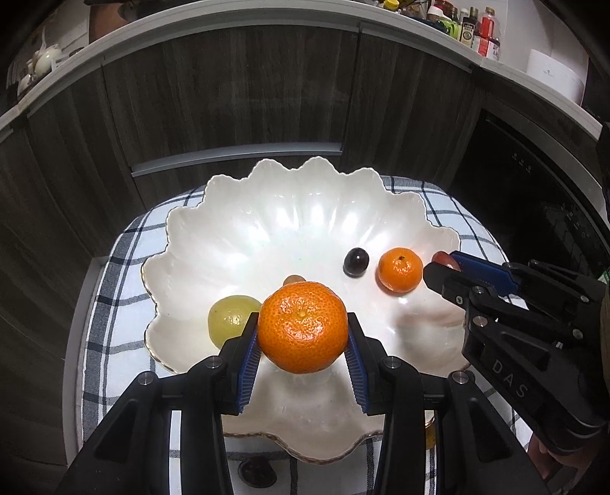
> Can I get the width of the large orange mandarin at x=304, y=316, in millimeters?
~38 millimeters
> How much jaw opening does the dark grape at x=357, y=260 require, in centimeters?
~2.5 centimeters
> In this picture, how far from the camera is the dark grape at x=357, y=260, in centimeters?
~22.5 centimeters
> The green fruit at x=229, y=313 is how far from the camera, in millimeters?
~156 millimeters
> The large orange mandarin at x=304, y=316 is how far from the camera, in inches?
~3.6 inches
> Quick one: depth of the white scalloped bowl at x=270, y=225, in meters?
~0.264 meters
